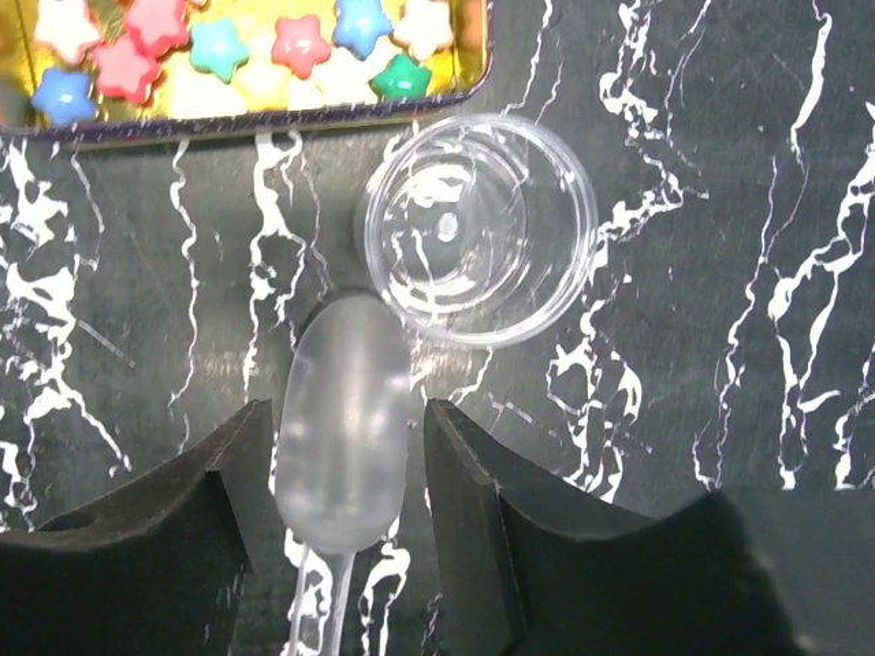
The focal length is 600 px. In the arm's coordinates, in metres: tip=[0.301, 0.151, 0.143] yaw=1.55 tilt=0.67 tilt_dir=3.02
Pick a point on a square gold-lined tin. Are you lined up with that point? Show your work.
Square gold-lined tin: pixel (14, 60)
Where the gripper would land, going straight down: (323, 318)
Offset right in the picture: about -0.113 m
Offset up in the picture: about 0.103 m
Picture right, in the arm's axes = (cos(yaw), sin(yaw)) = (cos(1.55), sin(1.55)) = (0.021, 1.000)
Picture up, in the arm's axes = (-sin(yaw), cos(yaw)) = (-1.000, 0.021)
Move = offset right * picture right + offset up * picture up = -0.113 * (0.021, 1.000) + 0.103 * (-1.000, 0.021) = (-0.105, -0.111) m
Target = tip + move = (0.301, 0.151) + (-0.105, -0.111) = (0.196, 0.040) m
Length of the move = sqrt((-0.105)^2 + (-0.111)^2) = 0.153 m
Lined up (within 0.02 m)? 0.153 >= 0.02, so no
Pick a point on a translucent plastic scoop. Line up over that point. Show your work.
Translucent plastic scoop: pixel (339, 481)
Where the gripper would land, going straight down: (323, 318)
Offset right in the picture: about 0.007 m
Offset up in the picture: about -0.081 m
Picture right, in the arm's axes = (cos(yaw), sin(yaw)) = (cos(1.55), sin(1.55)) = (0.021, 1.000)
Picture up, in the arm's axes = (-sin(yaw), cos(yaw)) = (-1.000, 0.021)
Move = offset right * picture right + offset up * picture up = 0.007 * (0.021, 1.000) + (-0.081) * (-1.000, 0.021) = (0.081, 0.005) m
Target = tip + move = (0.301, 0.151) + (0.081, 0.005) = (0.382, 0.156) m
Length of the move = sqrt(0.081^2 + 0.005^2) = 0.081 m
Lined up already (within 0.02 m)? 0.081 >= 0.02, so no
